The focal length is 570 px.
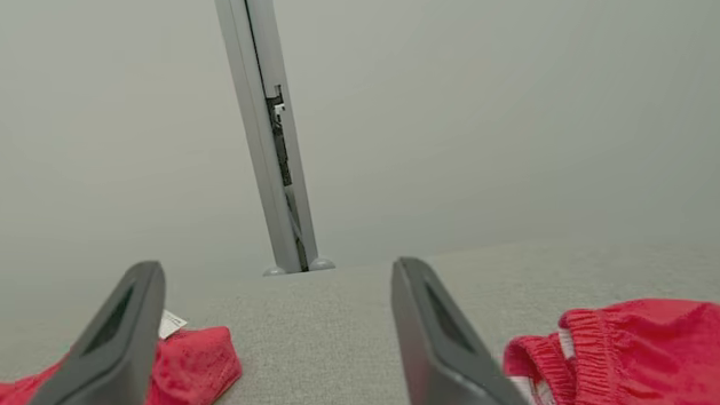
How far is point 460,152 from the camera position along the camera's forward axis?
2.516 ft

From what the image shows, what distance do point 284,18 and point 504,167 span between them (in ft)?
1.132

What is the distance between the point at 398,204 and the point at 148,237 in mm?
352

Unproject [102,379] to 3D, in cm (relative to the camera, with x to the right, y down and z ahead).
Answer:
(-3.6, 2.5, 7.5)

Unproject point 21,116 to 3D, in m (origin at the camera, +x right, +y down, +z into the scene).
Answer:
(-0.451, -0.114, 0.689)

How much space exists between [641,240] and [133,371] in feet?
1.591

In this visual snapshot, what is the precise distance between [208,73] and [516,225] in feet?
1.507

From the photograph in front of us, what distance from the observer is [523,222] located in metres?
0.807

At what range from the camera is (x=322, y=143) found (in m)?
0.753

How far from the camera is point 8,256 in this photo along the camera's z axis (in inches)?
29.68

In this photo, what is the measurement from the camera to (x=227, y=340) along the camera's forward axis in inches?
13.83

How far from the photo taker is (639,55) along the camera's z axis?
734 millimetres

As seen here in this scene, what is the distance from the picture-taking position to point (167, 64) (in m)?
0.691

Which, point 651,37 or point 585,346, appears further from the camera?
point 651,37

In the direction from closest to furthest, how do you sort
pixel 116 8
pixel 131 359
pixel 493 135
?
pixel 131 359
pixel 116 8
pixel 493 135

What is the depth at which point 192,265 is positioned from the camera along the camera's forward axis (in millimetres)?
786

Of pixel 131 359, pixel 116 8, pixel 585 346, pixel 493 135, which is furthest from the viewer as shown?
pixel 493 135

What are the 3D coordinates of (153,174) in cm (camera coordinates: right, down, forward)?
(-28.0, -3.7, 73.5)

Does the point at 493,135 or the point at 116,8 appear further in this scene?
the point at 493,135

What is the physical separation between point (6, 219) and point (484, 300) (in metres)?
0.669

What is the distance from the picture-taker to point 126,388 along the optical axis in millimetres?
78

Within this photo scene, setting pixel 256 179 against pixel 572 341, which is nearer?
pixel 572 341

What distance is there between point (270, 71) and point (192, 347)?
1.520ft
